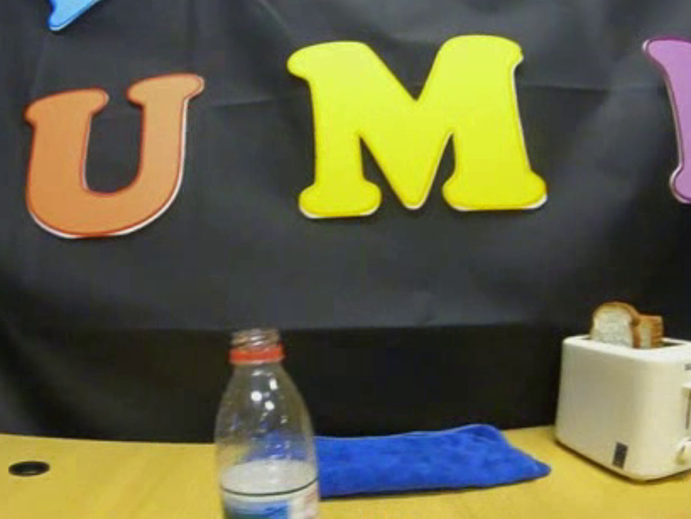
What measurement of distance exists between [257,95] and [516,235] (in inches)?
17.05

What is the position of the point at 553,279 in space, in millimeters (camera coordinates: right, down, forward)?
(294, 25, 722)

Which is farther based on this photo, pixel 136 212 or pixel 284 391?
pixel 136 212

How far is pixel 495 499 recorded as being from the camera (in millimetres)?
485

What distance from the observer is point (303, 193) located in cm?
73.7

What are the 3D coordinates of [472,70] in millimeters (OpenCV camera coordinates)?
(200, -326, 763)

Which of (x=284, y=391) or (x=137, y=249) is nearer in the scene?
(x=284, y=391)

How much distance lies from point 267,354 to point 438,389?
0.47 m

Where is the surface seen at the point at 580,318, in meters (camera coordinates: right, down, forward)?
(0.341, 0.085, 0.724)

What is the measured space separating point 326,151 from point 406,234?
16.8cm

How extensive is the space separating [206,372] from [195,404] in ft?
0.19

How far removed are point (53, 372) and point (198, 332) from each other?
245mm

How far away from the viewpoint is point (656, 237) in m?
0.75

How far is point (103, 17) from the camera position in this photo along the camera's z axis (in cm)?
80.7

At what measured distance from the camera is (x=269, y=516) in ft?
0.87

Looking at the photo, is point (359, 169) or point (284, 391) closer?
point (284, 391)

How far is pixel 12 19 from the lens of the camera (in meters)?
0.80

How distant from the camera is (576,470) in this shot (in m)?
0.54

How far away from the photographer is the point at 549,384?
72.1cm

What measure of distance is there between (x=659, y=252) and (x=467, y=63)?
17.06 inches

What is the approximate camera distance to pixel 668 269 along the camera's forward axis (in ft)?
2.45
